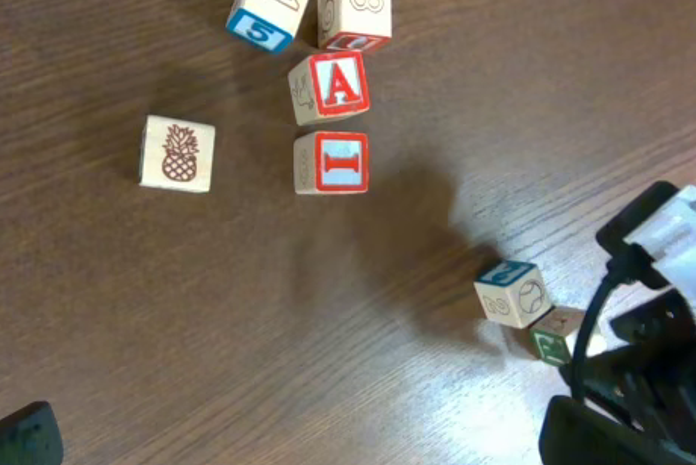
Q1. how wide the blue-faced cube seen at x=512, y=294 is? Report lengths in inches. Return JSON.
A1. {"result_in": 1.5}

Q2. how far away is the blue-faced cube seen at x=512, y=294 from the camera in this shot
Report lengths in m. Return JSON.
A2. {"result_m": 0.295}

